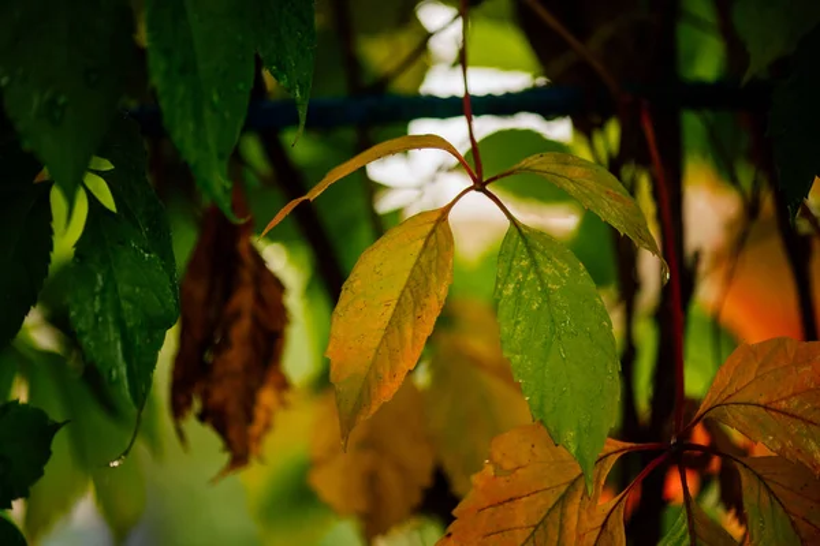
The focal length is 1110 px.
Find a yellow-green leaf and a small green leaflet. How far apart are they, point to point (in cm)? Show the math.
Yellow-green leaf: at (387, 314), depth ≈ 33.3 cm
Small green leaflet: at (123, 275), depth ≈ 32.9 cm
Gap in the image plane ≈ 7.9 cm
Depth gap = 33.3 − 32.9 = 0.4 cm
Straight-line distance = √(gap in the image plane² + depth gap²) = √(7.9² + 0.4²) = 7.9 cm
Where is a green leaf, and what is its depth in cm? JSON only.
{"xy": [558, 341], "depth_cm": 32.2}
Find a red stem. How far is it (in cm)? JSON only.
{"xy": [671, 261], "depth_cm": 39.4}
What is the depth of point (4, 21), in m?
0.29
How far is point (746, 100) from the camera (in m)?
0.47
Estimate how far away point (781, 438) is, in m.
0.33
